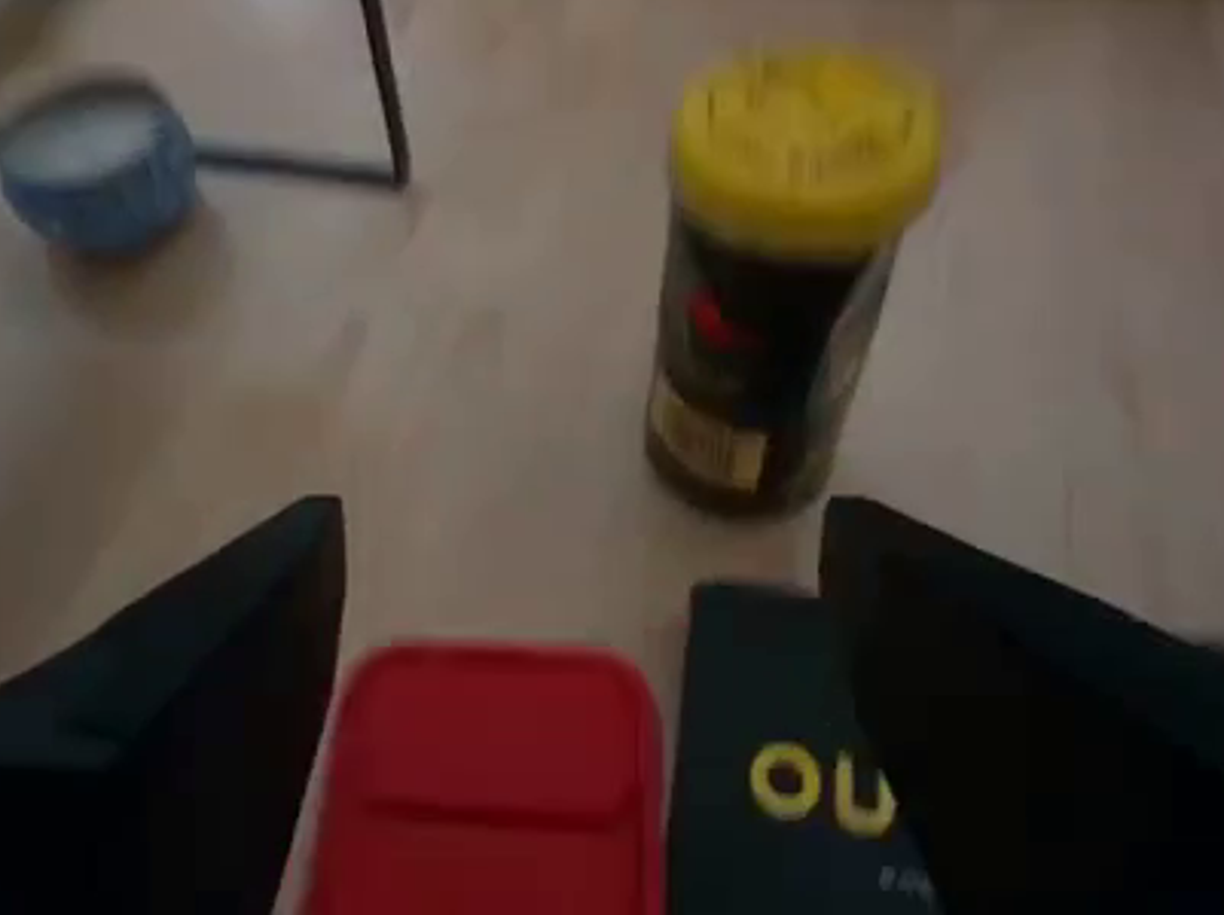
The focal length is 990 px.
> How wide do my fingers need to spread to hold the yellow-topped jar at column 789, row 269 in centimeters? Roughly is fine. Number only.
4
> How far from the yellow-topped jar at column 789, row 269 is the pale little jar at column 96, row 157 in centimeters? Roughly is fine. Number only.
22
